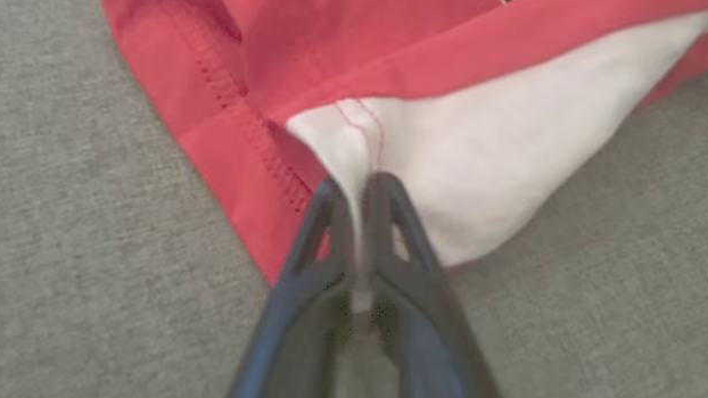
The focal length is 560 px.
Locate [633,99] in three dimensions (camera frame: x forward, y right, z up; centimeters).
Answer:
(12.0, 6.2, 2.2)

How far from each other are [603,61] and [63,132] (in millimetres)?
117

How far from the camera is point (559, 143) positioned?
4.47 inches

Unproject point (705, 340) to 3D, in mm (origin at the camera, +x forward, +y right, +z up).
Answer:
(133, 83, -34)

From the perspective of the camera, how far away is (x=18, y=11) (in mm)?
123

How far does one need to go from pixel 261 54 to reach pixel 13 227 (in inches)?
2.32

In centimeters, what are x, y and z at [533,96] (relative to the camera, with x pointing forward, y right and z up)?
(11.7, 3.8, 2.2)

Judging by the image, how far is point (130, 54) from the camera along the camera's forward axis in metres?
0.12

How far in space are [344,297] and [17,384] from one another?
0.06 metres

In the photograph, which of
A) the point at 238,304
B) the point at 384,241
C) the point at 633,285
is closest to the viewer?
the point at 384,241

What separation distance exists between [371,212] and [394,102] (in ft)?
0.10

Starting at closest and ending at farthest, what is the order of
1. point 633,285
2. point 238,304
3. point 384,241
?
point 384,241
point 238,304
point 633,285

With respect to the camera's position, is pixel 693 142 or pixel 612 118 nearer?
pixel 612 118

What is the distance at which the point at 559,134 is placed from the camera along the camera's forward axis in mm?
114

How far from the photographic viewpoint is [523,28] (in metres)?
0.12

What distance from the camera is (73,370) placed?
0.10 meters

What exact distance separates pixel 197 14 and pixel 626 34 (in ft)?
0.32

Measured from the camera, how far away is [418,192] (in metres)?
0.11

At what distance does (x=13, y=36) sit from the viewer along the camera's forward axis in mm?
121

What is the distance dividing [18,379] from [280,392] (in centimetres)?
6.1

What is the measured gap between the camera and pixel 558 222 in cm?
13.4

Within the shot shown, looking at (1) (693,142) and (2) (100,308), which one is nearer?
(2) (100,308)
